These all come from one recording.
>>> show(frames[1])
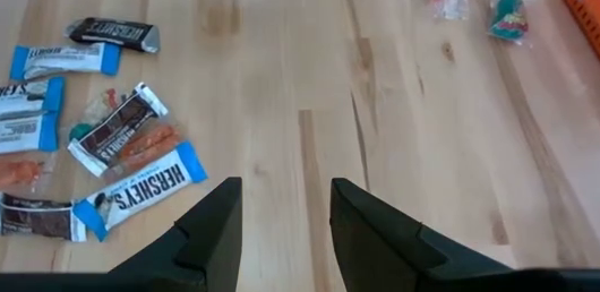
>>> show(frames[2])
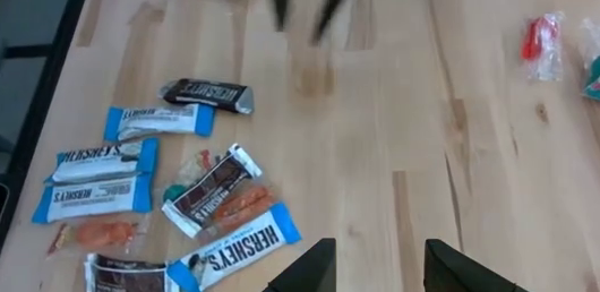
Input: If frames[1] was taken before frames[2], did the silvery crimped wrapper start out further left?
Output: Yes
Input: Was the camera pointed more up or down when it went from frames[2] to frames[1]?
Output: Down
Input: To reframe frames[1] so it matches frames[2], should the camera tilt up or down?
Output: Up
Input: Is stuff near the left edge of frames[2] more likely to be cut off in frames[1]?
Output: Yes
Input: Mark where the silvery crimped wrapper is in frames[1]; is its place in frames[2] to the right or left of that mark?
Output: Right
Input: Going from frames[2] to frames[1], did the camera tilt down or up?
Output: Down
